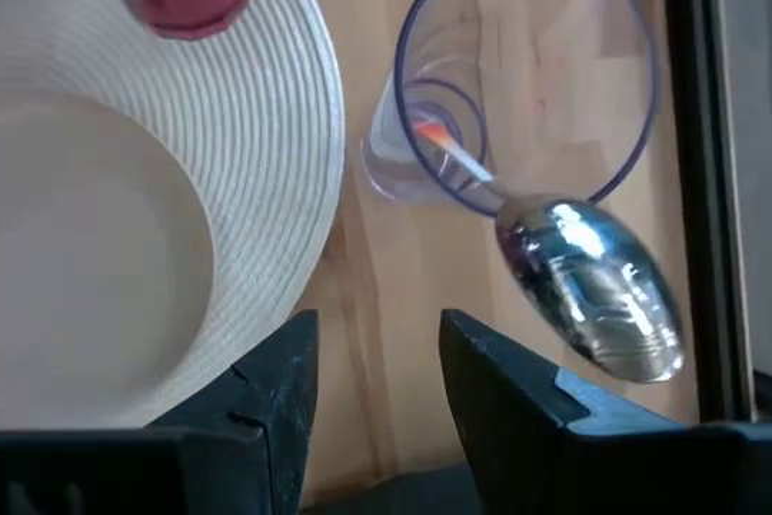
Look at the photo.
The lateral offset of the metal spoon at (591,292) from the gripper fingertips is five centimetres right.
